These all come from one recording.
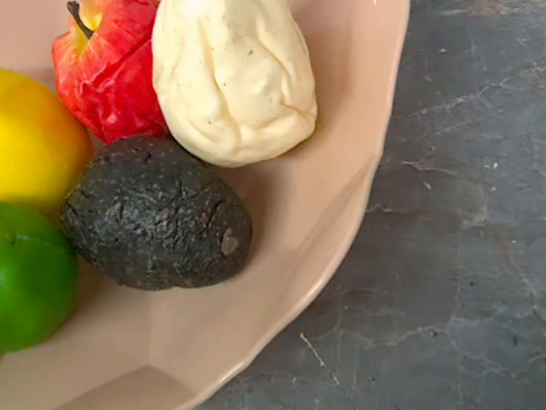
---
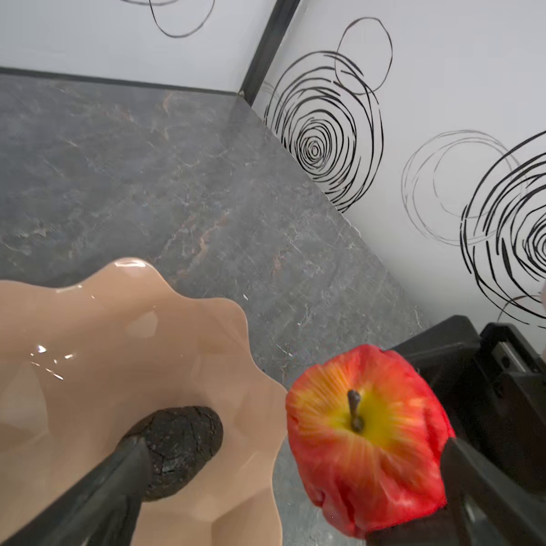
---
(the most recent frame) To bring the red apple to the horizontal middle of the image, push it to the left.
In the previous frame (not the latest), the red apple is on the left.
